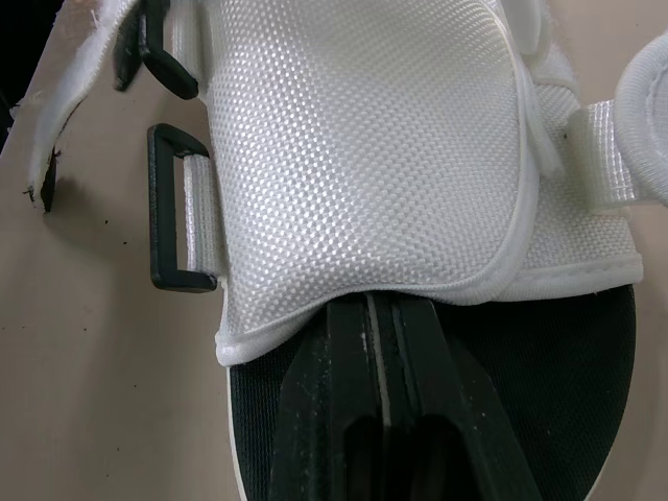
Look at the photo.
Next: pixel <602, 289> or pixel <455, 366>, which is closer to the camera?
Options: pixel <455, 366> | pixel <602, 289>
pixel <455, 366>
Figure out whether pixel <93, 412> or pixel <276, 185> is nearer the camera.
Options: pixel <276, 185> | pixel <93, 412>
pixel <276, 185>
what is distance of pixel <618, 194> to the camera
Options: 9.1 centimeters | 6.2 centimeters | 19.6 centimeters | 13.4 centimeters
9.1 centimeters
i need the depth for pixel <165, 152>
Options: 2.6 centimeters | 17.6 centimeters | 9.2 centimeters | 4.9 centimeters
9.2 centimeters
Tell me the distance from the camera to pixel <498, 129>.
Options: 5.5 centimeters | 9.5 centimeters
9.5 centimeters
